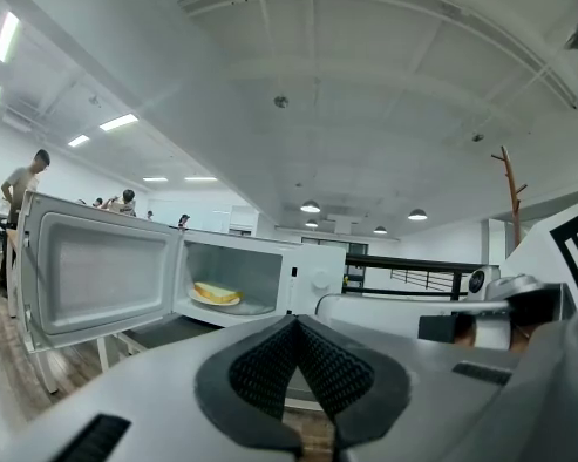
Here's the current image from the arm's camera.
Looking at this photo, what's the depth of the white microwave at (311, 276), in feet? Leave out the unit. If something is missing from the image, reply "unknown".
1.2
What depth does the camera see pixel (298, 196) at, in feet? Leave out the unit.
18.4
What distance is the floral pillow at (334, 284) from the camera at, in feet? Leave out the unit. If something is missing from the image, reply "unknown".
unknown
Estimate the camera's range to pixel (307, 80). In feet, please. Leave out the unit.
7.2
